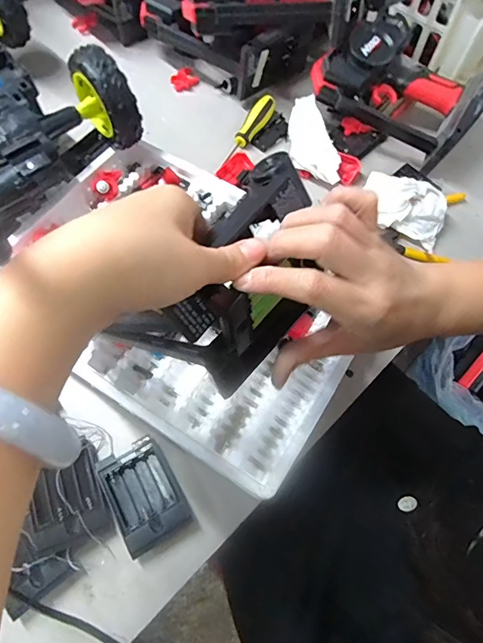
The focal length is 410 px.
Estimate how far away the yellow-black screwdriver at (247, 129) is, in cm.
52.4
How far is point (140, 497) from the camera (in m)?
0.35
